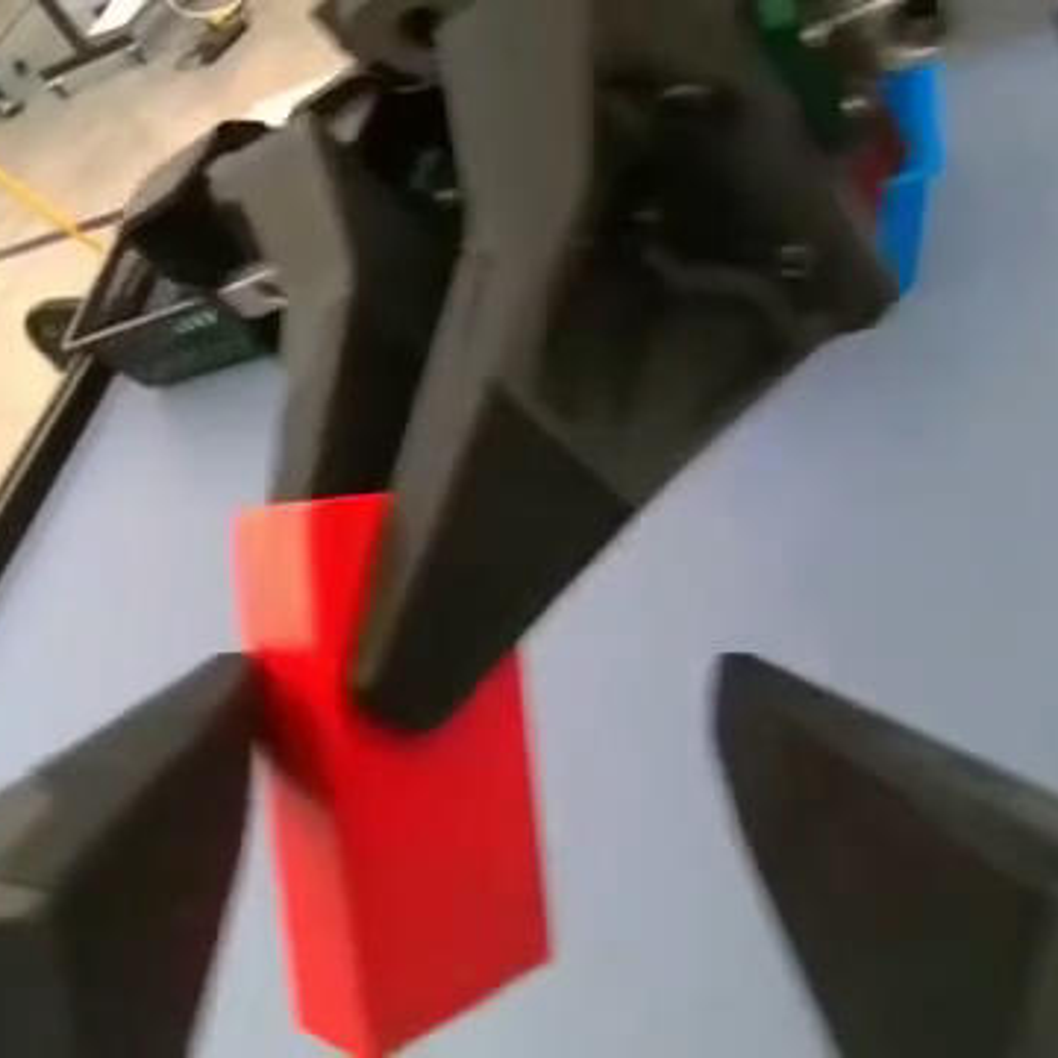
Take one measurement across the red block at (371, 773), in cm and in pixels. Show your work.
True size ≈ 3.0 cm
Opposite edges: (274, 787), (527, 752)
Size in pixels = √((527 - 274)² + (787 - 752)²) = 255 px
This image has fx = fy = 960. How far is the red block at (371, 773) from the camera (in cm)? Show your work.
Distance from the camera = focal length × true size / size in pixels = 960 × 3.0 / 255 = 11.3 cm
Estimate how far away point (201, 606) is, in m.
0.41
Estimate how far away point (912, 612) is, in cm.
26.4
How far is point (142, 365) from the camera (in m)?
0.52
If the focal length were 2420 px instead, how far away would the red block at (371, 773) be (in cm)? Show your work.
Distance from the camera = focal length × true size / size in pixels = 2420 × 3.0 / 255 = 28.5 cm
